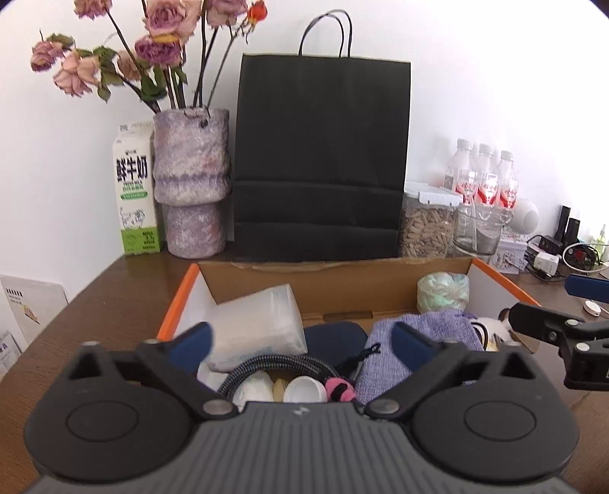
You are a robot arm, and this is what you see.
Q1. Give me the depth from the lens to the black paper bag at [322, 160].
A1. 39.7 cm

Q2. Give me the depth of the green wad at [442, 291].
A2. 27.6 cm

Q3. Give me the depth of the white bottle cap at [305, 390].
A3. 17.0 cm

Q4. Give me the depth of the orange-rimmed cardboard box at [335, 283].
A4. 29.8 cm

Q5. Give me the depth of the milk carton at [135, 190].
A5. 41.8 cm

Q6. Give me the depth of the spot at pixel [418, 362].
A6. 10.5 cm

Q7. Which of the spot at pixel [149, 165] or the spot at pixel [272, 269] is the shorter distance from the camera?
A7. the spot at pixel [272, 269]

